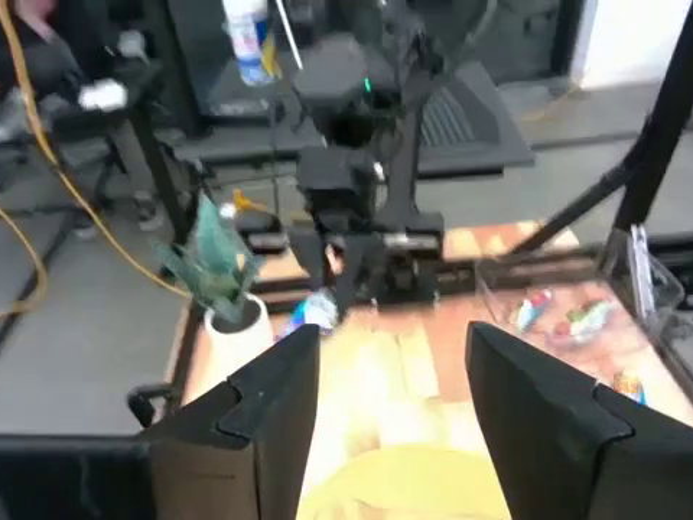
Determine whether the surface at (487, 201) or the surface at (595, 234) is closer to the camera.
the surface at (595, 234)
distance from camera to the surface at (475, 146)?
about 107.2 cm
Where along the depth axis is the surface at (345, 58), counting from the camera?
about 41.7 cm
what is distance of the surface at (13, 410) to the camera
about 176.4 cm
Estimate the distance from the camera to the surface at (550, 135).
about 301.0 cm
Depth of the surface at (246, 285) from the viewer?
about 66.9 cm
